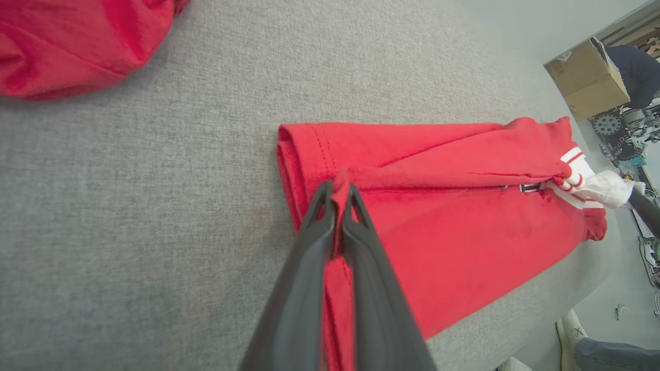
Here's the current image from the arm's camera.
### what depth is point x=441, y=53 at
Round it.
Around 24 centimeters.

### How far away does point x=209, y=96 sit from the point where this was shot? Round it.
Around 12 centimeters.

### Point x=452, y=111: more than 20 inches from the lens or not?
No.

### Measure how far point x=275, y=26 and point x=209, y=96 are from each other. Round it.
Around 7 centimeters.

